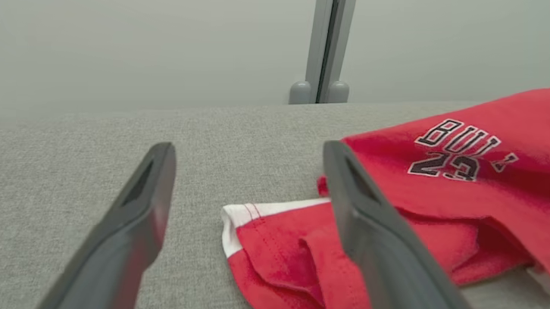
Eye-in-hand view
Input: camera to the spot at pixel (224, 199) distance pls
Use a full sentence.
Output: The estimated depth of the spot at pixel (224, 199) from the camera is 24 cm.
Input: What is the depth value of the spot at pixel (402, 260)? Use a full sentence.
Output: The spot at pixel (402, 260) has a depth from the camera of 7 cm.
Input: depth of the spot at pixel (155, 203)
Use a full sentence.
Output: The distance from the camera to the spot at pixel (155, 203) is 8 cm.
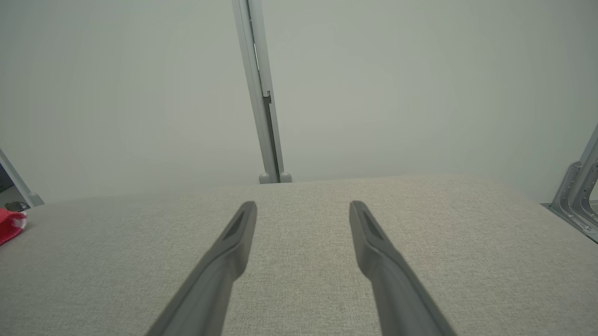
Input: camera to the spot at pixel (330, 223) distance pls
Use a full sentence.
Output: The estimated depth of the spot at pixel (330, 223) from the camera is 33 cm.
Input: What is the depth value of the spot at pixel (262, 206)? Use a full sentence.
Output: The spot at pixel (262, 206) has a depth from the camera of 39 cm.
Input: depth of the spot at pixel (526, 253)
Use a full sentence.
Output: The distance from the camera to the spot at pixel (526, 253) is 25 cm.
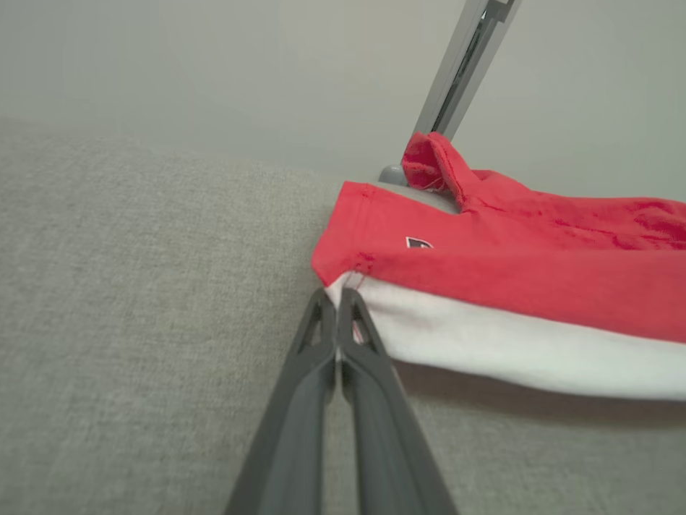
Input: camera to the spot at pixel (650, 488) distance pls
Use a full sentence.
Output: The estimated depth of the spot at pixel (650, 488) from the camera is 12 cm.
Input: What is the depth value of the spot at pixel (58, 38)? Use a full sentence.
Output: The spot at pixel (58, 38) has a depth from the camera of 44 cm.
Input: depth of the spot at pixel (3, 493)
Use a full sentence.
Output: The distance from the camera to the spot at pixel (3, 493) is 8 cm.
